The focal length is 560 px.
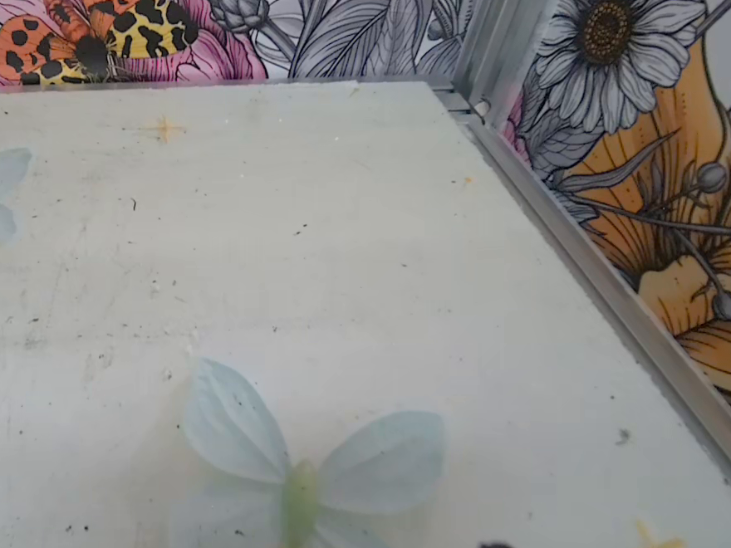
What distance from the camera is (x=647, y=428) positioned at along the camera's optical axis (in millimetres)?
276

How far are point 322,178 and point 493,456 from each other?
0.171m

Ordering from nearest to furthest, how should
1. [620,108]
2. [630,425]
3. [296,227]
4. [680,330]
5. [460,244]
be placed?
[630,425] → [296,227] → [460,244] → [680,330] → [620,108]

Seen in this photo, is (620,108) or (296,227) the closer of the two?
(296,227)

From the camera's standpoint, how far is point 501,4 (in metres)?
0.462

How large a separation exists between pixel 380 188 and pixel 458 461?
6.32 inches

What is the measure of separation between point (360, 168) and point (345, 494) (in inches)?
7.77

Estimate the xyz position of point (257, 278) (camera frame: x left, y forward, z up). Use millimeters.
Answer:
(55, 276, -3)

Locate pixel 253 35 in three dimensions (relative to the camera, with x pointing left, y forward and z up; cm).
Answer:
(8.7, 42.2, 17.2)

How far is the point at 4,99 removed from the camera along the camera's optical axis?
32.6 centimetres

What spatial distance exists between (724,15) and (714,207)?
0.301 ft

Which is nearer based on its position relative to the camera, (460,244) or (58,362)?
(58,362)

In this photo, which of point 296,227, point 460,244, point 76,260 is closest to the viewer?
point 76,260

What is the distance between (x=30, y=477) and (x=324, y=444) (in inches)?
4.44

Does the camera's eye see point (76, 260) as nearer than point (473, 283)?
Yes

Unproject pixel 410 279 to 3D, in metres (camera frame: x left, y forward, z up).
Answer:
(-0.019, 0.302, -0.003)

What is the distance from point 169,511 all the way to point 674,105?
13.59 inches

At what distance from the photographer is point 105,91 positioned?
35.7 cm

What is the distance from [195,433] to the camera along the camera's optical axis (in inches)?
8.36

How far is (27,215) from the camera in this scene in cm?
26.5

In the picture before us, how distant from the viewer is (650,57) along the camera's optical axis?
1.282 feet

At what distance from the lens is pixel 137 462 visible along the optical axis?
0.198 meters

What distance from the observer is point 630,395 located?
0.285 meters
